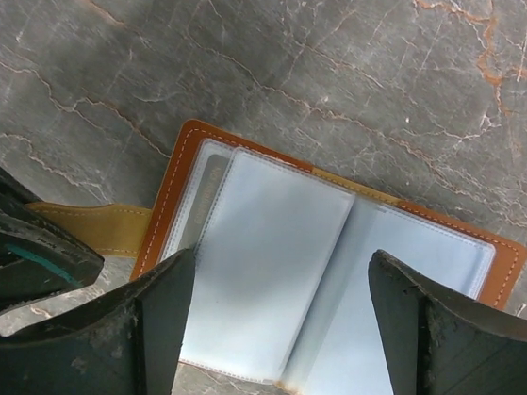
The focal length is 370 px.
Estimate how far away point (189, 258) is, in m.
0.142
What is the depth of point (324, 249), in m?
0.162
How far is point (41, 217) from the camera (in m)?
0.105
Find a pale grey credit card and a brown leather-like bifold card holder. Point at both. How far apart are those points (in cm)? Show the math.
Pale grey credit card: at (217, 164), depth ≈ 15.0 cm
Brown leather-like bifold card holder: at (284, 235), depth ≈ 15.9 cm
Gap across the image ≈ 4.0 cm
Depth gap = 15.9 - 15.0 = 0.9 cm
Distance = √(gap across the image² + depth gap²) = √(4.0² + 0.9²) = 4.1 cm
